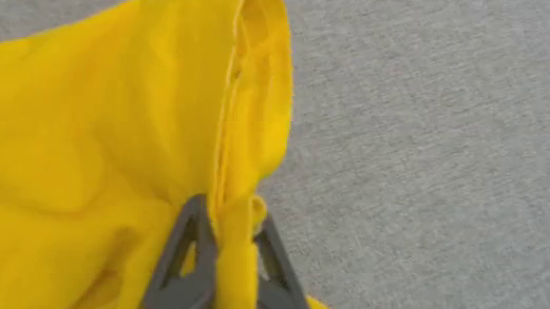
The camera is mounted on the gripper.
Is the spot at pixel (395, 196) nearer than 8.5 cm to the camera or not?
No.
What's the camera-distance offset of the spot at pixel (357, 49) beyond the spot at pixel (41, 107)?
5.3 cm.
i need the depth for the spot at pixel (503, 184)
18.7 cm.
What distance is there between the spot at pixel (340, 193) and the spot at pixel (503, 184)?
5.8 cm.
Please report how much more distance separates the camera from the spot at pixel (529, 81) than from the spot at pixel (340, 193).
3.3 cm.
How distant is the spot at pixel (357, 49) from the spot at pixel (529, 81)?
6.6 cm.
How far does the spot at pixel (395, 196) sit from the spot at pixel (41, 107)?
11.2 cm.
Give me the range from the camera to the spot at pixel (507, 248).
18.0 cm.
